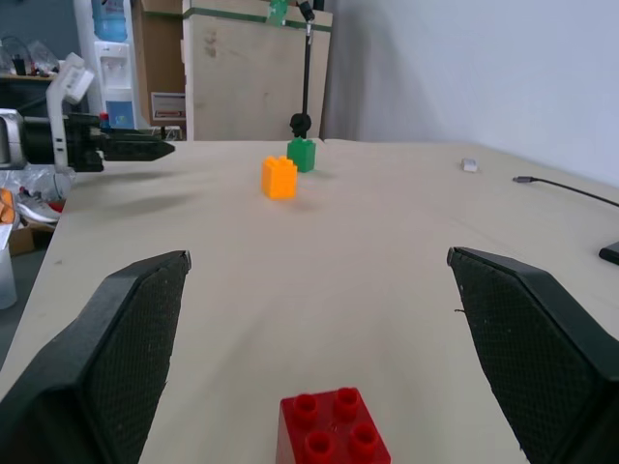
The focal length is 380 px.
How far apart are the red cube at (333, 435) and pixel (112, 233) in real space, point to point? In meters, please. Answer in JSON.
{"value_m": 0.281}

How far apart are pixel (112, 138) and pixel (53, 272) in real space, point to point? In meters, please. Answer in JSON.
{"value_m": 0.183}

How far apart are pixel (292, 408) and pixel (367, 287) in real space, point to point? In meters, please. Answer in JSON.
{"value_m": 0.157}

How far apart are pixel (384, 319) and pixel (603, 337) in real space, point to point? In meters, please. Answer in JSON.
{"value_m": 0.194}

